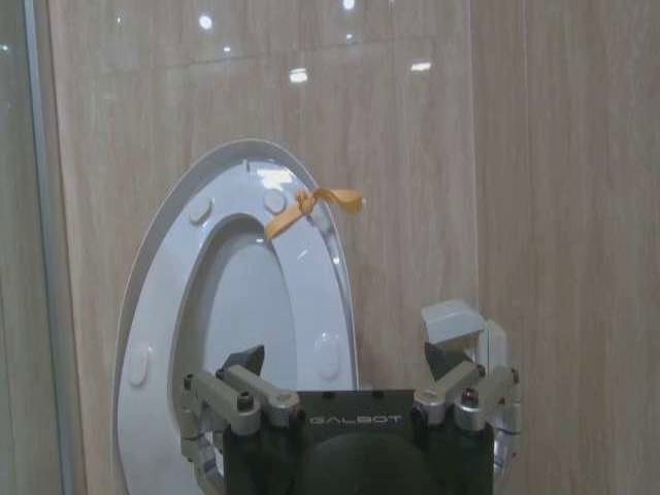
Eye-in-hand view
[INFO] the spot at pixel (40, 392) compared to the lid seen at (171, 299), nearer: The lid seen at (171, 299)
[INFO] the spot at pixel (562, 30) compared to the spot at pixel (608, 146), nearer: The spot at pixel (608, 146)
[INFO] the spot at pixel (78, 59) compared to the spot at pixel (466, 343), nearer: The spot at pixel (466, 343)
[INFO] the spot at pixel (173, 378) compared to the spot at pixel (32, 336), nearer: The spot at pixel (173, 378)
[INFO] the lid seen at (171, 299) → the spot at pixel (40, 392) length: 58 cm
